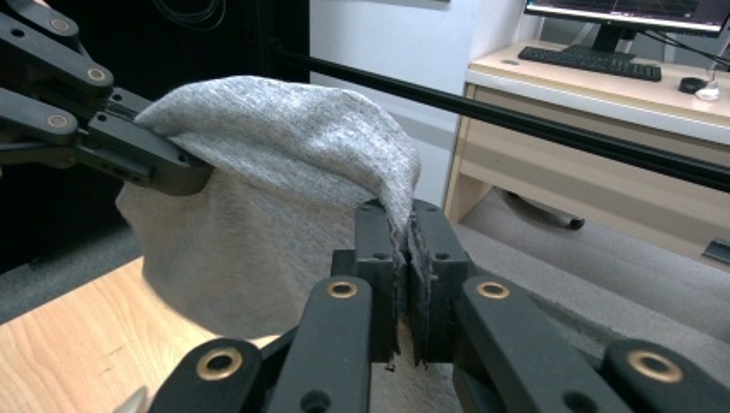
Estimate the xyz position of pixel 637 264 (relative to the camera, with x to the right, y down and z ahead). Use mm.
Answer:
(1116, 236, 1514)

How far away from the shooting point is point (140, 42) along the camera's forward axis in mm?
1163

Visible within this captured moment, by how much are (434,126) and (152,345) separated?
117.3cm

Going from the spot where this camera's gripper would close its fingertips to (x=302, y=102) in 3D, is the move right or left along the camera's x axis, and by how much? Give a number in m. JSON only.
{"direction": "left", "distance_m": 0.027}

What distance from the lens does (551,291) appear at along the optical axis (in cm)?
137.3

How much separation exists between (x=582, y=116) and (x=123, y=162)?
4.012 ft

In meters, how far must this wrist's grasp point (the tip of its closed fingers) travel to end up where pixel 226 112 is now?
0.066

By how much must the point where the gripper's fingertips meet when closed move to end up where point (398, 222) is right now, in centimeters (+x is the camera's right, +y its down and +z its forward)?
(0.0, -0.2, -1.6)

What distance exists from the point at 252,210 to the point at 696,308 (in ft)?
5.710

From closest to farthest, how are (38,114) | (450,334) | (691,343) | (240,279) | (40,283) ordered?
(450,334)
(38,114)
(240,279)
(691,343)
(40,283)

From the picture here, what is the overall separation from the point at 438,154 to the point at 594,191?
54.3 centimetres

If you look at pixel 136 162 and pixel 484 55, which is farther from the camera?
pixel 484 55

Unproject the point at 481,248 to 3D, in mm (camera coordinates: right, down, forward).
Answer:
(488, 177, 1561)

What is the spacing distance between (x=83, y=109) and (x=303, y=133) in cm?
10.0

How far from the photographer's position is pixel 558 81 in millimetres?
1101

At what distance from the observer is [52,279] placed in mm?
1328

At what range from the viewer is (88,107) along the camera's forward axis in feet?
0.477

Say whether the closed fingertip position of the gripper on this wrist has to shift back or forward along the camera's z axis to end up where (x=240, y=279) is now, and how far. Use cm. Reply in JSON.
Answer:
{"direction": "forward", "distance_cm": 6.5}

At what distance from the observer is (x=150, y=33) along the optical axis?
46.19 inches

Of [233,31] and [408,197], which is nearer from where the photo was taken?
[408,197]

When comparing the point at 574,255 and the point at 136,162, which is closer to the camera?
the point at 136,162

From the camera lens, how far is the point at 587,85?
108.6 centimetres

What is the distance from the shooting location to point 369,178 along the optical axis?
104mm

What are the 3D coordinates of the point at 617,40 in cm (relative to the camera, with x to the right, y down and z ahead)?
(92.1, -60.4, 135.1)

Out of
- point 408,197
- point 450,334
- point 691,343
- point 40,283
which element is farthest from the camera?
point 40,283

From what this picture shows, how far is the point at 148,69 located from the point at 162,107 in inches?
51.56

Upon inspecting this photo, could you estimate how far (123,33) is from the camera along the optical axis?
112.0 centimetres
